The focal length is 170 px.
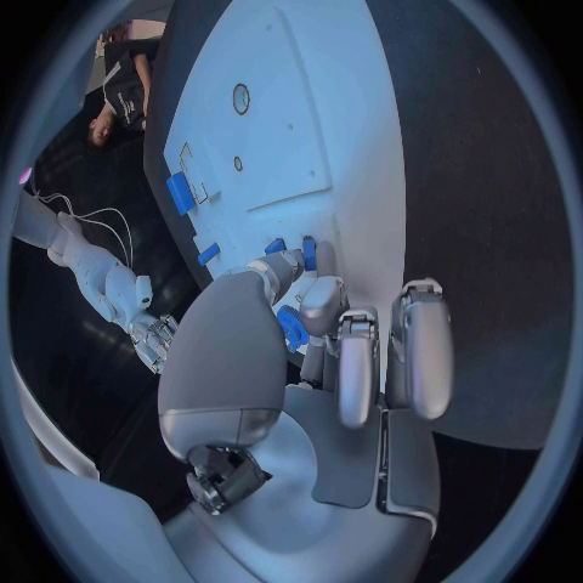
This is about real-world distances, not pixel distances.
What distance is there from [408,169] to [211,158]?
0.677ft

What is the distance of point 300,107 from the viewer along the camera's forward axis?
0.08 m

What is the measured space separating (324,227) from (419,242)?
0.07m

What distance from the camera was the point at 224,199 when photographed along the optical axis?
19.5 centimetres

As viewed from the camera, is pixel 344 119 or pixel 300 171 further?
pixel 300 171

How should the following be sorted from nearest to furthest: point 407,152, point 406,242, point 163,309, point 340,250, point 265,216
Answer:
1. point 407,152
2. point 406,242
3. point 340,250
4. point 265,216
5. point 163,309

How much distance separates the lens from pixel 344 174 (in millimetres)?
100

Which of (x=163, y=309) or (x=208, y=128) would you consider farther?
(x=163, y=309)

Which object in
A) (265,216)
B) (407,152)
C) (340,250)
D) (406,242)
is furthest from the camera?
(265,216)

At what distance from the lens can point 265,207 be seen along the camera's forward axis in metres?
0.16

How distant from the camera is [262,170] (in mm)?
128

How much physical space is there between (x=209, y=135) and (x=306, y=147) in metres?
0.13

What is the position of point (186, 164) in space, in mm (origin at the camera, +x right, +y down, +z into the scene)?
(-153, -145, 177)

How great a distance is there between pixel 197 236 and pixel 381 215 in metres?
0.33

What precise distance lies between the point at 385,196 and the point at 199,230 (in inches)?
13.00

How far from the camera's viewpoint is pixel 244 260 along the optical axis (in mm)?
241

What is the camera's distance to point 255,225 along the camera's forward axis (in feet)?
0.58

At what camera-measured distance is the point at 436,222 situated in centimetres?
8.0

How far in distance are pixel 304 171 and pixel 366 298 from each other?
0.10 metres

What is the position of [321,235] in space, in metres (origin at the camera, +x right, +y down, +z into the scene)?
(0.022, -0.038, 0.133)

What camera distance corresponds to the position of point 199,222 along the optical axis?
280 millimetres

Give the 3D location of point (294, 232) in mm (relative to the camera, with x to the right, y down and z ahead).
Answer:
(0, -44, 146)
